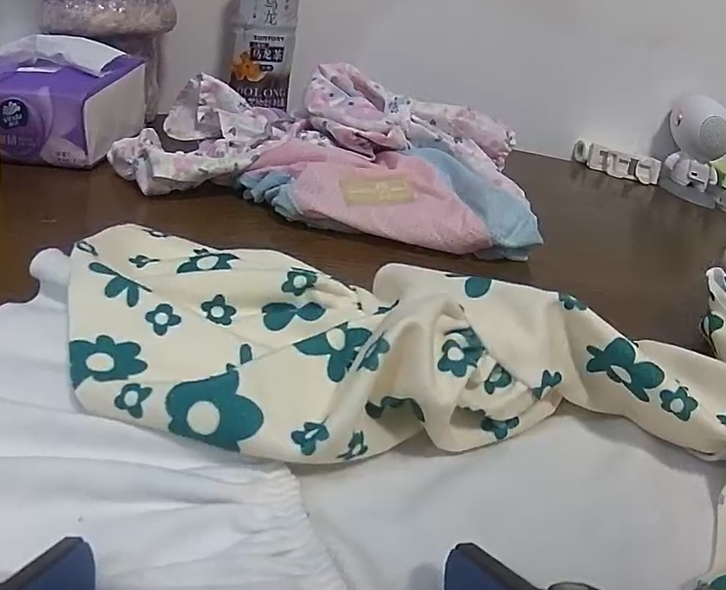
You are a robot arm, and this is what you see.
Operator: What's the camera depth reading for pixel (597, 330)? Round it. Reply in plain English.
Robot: Around 0.22 meters.
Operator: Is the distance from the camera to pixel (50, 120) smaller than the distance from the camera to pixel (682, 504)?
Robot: no
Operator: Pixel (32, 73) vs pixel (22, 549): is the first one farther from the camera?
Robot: yes
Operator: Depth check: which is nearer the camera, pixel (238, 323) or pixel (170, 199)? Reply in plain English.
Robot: Going with pixel (238, 323).
